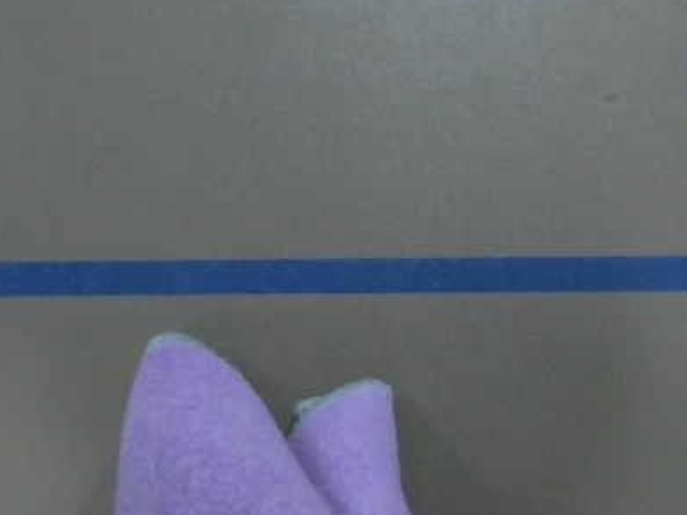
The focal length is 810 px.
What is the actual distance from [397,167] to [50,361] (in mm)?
115

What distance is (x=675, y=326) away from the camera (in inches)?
9.19

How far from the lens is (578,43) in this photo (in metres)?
0.242

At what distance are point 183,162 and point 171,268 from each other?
31 millimetres

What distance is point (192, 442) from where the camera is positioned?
7.59 inches

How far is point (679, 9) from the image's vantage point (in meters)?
0.243

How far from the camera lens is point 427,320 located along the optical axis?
0.233 meters

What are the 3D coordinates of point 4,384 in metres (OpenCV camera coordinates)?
(-0.097, 0.036, 0.231)

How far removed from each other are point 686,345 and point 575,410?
0.037 m

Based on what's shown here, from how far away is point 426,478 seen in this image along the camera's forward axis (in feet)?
0.749

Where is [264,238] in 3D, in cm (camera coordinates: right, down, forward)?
(-2.3, -0.6, 23.5)

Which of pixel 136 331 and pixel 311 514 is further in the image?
pixel 136 331

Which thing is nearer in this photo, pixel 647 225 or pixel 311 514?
pixel 311 514

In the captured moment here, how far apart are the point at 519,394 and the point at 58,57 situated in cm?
16.7

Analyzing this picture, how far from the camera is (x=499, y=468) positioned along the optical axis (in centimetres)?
22.9

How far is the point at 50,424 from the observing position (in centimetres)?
23.0

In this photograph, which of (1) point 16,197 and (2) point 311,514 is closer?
(2) point 311,514

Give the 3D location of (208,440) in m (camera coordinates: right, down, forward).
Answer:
(-0.032, 0.044, 0.193)

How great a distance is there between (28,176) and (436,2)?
0.131 metres

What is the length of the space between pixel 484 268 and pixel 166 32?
117 millimetres

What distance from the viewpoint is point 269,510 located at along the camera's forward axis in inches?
7.21
